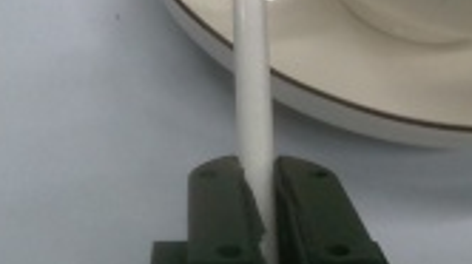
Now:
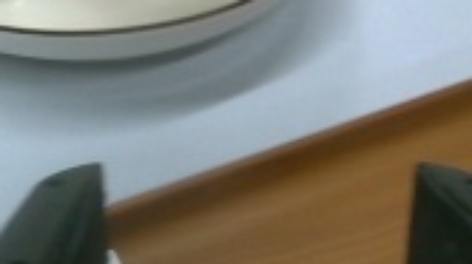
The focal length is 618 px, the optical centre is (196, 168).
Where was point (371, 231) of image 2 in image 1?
out of view
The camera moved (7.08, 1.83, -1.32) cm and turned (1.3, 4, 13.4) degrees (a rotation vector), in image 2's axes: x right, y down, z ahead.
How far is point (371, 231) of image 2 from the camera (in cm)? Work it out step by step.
In image 1: out of view, so can't triangulate
Depth by eye: about 16.2 cm
